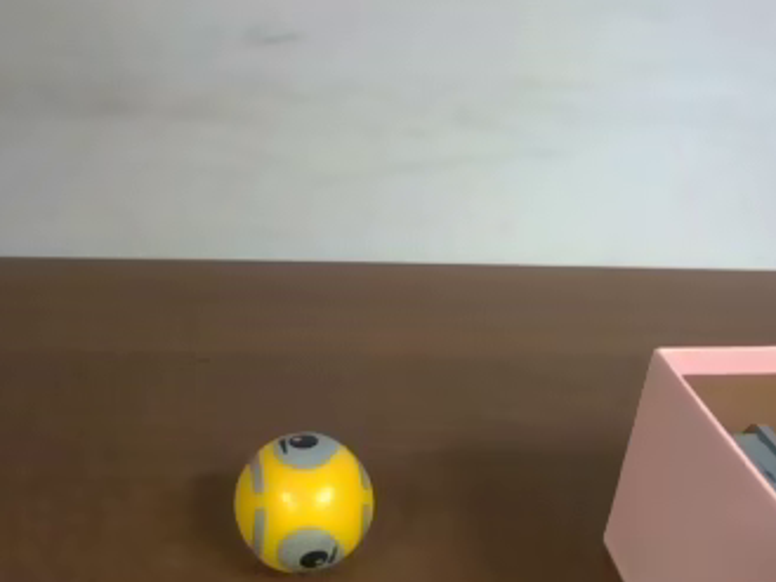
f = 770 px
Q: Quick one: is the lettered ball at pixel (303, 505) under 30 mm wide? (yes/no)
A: no
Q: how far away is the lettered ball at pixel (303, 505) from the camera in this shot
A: 305 mm
